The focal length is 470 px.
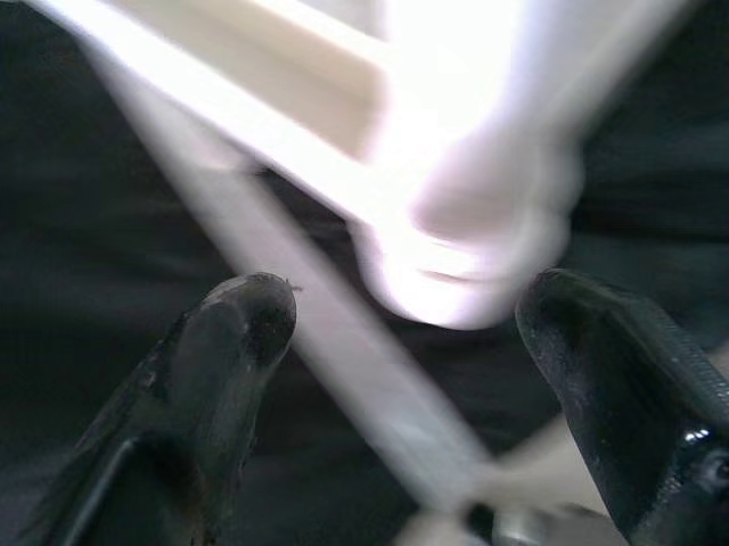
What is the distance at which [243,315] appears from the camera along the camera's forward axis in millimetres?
77

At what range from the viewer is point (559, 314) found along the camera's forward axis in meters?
0.085

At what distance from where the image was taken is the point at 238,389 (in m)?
0.072

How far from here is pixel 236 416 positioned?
7.1 centimetres

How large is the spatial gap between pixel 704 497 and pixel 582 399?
24mm

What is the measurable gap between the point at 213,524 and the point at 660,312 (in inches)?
2.92

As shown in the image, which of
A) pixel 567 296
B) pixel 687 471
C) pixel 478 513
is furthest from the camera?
pixel 478 513

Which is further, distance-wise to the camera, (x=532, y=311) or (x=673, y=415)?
(x=532, y=311)

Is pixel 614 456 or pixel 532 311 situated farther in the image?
pixel 532 311

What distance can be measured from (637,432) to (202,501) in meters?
0.061

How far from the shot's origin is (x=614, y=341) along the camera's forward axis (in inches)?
2.72

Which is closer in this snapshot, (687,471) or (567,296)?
(687,471)

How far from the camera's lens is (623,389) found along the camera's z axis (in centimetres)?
6.7

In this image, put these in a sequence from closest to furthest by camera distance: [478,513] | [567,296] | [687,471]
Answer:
[687,471]
[567,296]
[478,513]

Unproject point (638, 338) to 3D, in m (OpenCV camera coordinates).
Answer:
(0.038, 0.009, 0.066)

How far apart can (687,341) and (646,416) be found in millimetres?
13

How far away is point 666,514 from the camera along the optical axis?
60 millimetres

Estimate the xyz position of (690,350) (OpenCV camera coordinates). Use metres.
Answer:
(0.044, 0.011, 0.064)

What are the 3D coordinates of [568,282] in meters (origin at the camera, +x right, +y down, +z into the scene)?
(0.038, 0.002, 0.088)

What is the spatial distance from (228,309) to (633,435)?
0.208 feet

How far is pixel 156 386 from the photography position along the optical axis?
6.1 centimetres

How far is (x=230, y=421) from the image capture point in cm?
6.9
